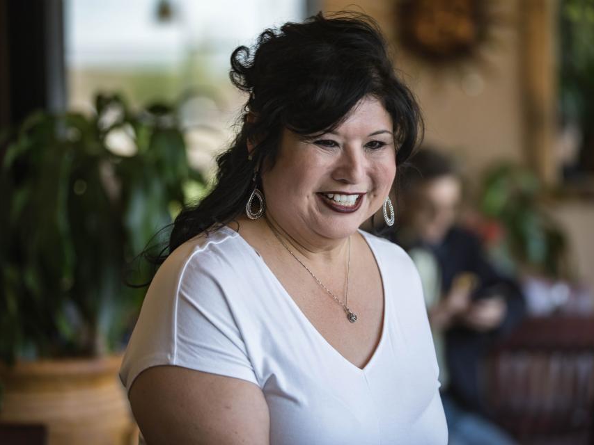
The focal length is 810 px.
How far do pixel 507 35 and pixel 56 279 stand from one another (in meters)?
2.68

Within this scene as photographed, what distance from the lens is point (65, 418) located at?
2253 mm

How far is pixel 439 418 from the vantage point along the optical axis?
141 centimetres

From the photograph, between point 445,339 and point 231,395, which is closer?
point 231,395

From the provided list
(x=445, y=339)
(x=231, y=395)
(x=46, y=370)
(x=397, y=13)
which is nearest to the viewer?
(x=231, y=395)

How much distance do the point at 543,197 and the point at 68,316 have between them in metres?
2.46

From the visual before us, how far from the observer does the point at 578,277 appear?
13.0 ft

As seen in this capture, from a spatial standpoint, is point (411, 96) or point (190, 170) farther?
point (190, 170)

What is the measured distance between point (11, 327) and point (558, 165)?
9.18ft

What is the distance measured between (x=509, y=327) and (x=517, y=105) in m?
1.74

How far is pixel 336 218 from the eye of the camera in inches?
51.8

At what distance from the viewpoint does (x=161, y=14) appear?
423cm

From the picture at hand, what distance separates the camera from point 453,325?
2628 millimetres

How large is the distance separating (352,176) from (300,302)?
22 centimetres

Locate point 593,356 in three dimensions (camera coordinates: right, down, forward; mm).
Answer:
(908, 410, 2458)

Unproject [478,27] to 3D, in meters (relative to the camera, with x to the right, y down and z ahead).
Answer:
(0.90, -0.97, 3.98)

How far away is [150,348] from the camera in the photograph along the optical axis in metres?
1.18

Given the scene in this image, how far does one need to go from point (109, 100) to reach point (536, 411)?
1.62 m

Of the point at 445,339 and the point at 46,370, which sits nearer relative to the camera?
the point at 46,370

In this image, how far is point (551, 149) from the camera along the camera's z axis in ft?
13.0

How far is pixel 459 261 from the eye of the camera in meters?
2.76

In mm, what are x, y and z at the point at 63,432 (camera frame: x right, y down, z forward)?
(-648, 584, 2250)

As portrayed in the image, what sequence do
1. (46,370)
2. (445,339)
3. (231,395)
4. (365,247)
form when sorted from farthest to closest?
(445,339) → (46,370) → (365,247) → (231,395)
